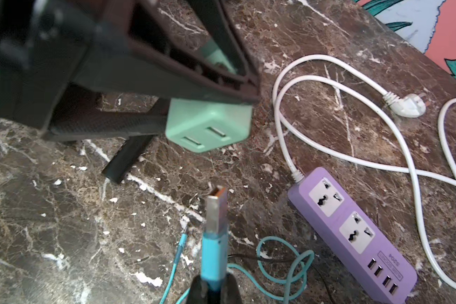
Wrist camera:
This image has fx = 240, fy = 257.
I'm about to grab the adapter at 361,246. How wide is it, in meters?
0.056 meters
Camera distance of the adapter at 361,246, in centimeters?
27.2 centimeters
